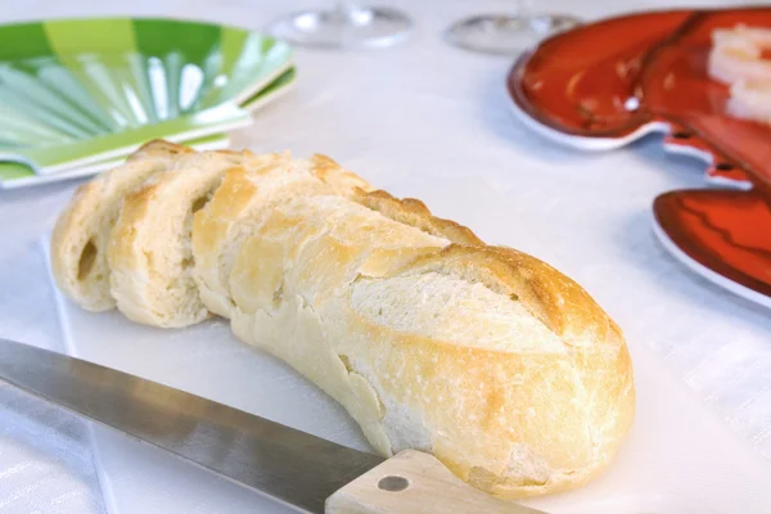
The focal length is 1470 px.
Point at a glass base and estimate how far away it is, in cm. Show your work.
Position in the image: (343, 27)
Edge pixels: (267, 30), (411, 26)
Size in the image = √((411 − 267)² + (30 − 26)²) = 144 px
Actual size ≈ 8.3 cm
Distance = focal length × actual size ÷ size in the image = 1470 × 8.3 ÷ 144 = 84.7 cm
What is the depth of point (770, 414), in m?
0.51
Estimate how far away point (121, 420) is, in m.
0.48
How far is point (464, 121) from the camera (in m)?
0.72
